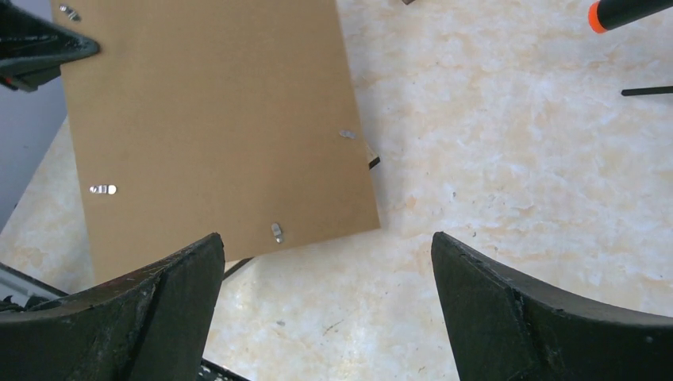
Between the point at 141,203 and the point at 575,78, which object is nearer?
the point at 141,203

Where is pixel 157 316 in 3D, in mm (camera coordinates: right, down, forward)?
(-48, 33, 91)

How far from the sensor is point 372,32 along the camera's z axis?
0.56m

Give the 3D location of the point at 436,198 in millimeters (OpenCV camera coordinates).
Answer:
(131, 8, 450)

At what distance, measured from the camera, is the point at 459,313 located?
11.6 cm

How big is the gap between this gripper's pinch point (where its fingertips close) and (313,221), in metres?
0.23

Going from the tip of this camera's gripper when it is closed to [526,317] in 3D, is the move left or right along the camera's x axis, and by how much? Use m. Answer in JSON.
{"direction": "right", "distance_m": 0.047}

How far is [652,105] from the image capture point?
42.4 centimetres

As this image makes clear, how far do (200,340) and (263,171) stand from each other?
10.32 inches

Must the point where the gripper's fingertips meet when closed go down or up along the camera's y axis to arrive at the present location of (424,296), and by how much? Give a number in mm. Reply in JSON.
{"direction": "down", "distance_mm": 106}

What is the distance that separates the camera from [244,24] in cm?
37.9

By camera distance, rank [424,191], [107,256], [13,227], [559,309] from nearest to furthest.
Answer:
[559,309]
[107,256]
[424,191]
[13,227]

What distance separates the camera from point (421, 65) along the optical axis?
1.695ft

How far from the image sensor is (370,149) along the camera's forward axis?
1.580 feet

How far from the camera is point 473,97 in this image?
48.2 cm

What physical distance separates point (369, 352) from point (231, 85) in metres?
0.35

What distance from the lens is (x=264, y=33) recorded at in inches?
15.08

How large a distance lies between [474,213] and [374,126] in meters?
0.18

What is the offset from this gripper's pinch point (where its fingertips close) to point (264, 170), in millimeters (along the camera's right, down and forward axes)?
(-73, -45, 220)

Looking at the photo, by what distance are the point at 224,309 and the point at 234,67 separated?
316mm

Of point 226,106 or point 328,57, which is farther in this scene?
point 328,57

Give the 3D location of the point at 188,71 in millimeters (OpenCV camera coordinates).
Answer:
(-157, -129, 362)

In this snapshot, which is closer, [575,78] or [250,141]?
[250,141]

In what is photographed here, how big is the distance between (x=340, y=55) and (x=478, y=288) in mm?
354

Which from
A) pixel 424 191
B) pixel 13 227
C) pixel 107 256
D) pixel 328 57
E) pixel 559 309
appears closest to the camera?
pixel 559 309

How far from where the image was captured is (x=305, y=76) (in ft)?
1.27

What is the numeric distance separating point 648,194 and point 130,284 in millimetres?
519
